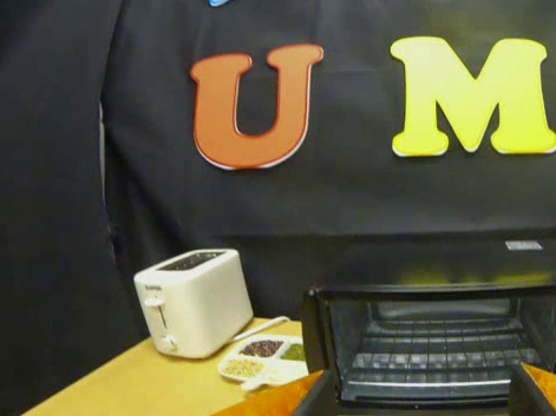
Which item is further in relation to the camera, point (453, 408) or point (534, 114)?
point (534, 114)

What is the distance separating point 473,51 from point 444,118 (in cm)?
19.1

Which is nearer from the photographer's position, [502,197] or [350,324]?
[350,324]

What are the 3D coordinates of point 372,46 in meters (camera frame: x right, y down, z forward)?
(0.172, -0.388, 0.714)

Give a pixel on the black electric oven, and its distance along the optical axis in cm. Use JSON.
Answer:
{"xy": [453, 324], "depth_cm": 48.7}

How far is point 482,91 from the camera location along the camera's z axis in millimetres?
635

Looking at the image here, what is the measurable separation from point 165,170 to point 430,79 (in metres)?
0.607

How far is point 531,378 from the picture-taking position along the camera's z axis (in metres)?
0.099

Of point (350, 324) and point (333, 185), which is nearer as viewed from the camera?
point (350, 324)

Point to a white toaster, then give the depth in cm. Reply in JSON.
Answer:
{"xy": [195, 302], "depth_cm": 55.4}

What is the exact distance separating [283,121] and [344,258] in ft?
1.319

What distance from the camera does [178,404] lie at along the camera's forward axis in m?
0.440

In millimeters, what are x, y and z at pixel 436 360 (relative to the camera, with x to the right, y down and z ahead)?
(183, 219, 405)

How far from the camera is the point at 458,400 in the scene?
0.323m

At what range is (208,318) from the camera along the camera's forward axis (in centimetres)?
57.2

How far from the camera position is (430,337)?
462mm

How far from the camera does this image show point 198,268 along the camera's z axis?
0.588 m

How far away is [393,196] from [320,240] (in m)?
0.173

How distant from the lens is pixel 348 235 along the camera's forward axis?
71.0 cm
